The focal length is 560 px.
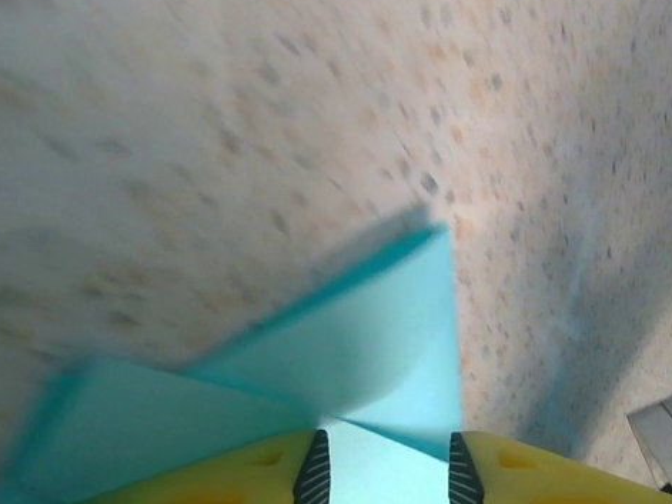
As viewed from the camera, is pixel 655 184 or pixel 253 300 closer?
pixel 253 300

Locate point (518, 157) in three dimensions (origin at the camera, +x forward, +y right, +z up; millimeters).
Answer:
(127, 43, 22)

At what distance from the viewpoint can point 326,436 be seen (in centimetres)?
9.1

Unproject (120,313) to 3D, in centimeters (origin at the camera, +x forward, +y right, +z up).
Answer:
(6.9, -2.6, -0.7)

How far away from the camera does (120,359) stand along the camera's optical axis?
70 mm

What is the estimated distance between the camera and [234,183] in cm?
7.6

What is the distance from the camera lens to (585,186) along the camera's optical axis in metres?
0.159

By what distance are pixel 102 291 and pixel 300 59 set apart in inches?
1.58

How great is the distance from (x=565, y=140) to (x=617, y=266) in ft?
0.250

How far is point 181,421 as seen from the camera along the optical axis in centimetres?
7.6

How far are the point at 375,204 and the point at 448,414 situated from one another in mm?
61

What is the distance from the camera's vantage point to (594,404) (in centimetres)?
21.7

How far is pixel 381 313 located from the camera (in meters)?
0.103

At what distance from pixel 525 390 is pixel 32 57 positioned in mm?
150

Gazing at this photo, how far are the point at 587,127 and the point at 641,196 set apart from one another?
66 millimetres

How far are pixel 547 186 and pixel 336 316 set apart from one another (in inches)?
3.03

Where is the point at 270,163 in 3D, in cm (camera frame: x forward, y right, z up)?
(7.9, -0.9, 1.2)

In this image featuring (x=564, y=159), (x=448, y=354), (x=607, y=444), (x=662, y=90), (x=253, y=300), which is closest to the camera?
(x=253, y=300)

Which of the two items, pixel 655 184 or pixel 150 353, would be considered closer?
pixel 150 353

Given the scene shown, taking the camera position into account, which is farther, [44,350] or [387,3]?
[387,3]

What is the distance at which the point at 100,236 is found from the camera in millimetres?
65

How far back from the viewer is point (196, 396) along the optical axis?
0.253 ft

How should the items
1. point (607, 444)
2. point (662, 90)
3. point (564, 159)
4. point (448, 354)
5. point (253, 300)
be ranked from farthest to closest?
point (607, 444), point (662, 90), point (564, 159), point (448, 354), point (253, 300)
